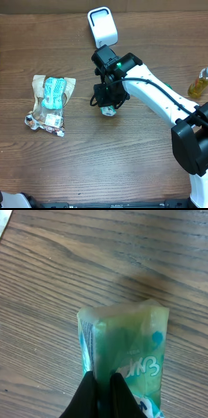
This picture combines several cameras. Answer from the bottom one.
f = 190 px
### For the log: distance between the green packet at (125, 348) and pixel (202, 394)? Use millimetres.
121 mm.

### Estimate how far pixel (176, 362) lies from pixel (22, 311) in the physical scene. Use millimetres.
153 mm.

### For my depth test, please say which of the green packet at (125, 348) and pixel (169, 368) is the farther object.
Pixel (169, 368).

